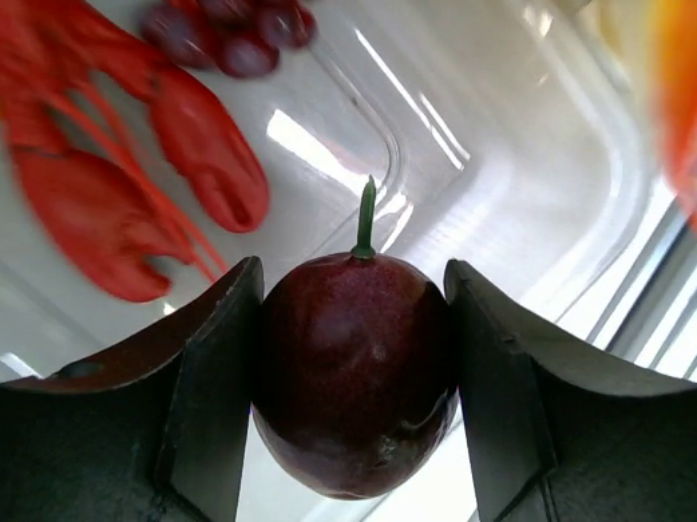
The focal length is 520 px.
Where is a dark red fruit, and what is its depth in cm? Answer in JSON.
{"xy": [355, 394], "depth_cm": 11.0}
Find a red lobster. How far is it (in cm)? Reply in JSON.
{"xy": [39, 39], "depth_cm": 19.8}
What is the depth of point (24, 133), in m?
0.20
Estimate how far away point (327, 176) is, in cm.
27.0
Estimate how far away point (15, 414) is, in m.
0.04
